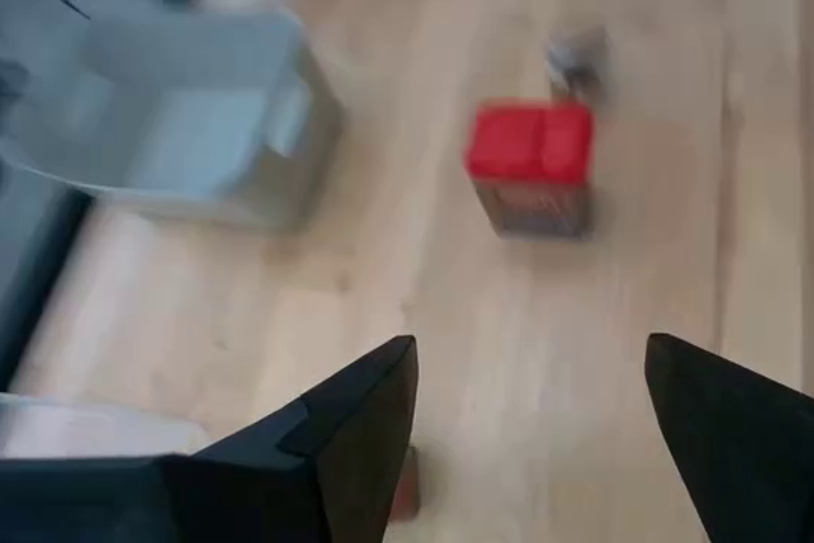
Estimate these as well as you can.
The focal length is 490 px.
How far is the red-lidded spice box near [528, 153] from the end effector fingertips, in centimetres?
16.3cm

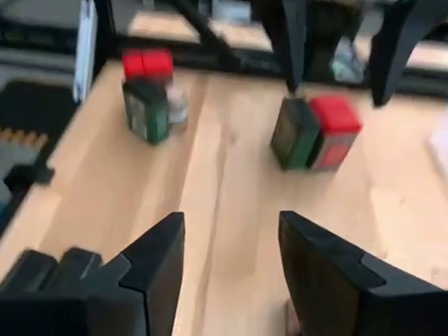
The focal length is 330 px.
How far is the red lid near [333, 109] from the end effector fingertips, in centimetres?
32.5cm

